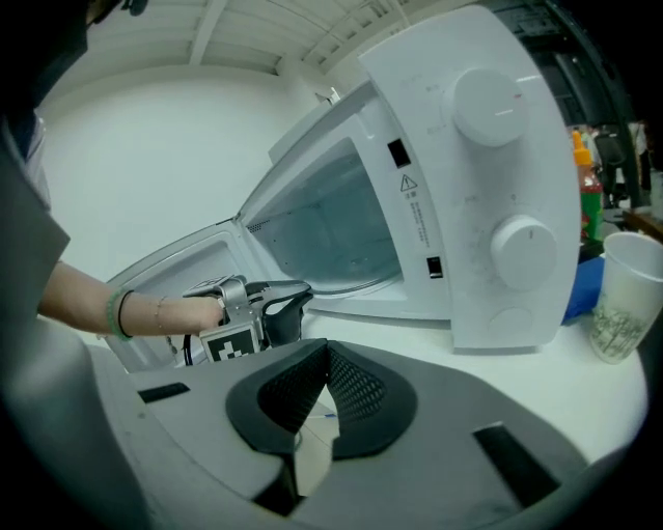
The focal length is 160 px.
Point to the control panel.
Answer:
(488, 175)

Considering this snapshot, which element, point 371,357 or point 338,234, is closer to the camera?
point 371,357

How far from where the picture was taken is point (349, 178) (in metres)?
0.357

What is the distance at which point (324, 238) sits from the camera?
0.499 m

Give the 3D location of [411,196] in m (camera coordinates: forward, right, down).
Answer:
(0.116, 0.066, -0.057)

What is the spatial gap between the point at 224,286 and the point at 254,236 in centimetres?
17.2

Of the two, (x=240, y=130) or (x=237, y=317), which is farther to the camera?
(x=240, y=130)

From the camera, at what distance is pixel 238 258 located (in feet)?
0.990

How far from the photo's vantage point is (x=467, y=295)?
0.095 meters

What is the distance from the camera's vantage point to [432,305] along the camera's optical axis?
147mm

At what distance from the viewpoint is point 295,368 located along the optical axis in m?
0.071

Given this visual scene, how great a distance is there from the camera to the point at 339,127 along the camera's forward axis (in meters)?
0.119

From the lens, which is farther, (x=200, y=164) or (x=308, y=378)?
(x=200, y=164)

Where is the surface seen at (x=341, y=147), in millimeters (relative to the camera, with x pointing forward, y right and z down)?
(134, 11, -116)

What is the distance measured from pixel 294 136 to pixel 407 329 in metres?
1.027

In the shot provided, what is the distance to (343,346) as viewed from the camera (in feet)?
0.308

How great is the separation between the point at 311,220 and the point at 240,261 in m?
0.247

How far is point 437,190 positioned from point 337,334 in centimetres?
22.7
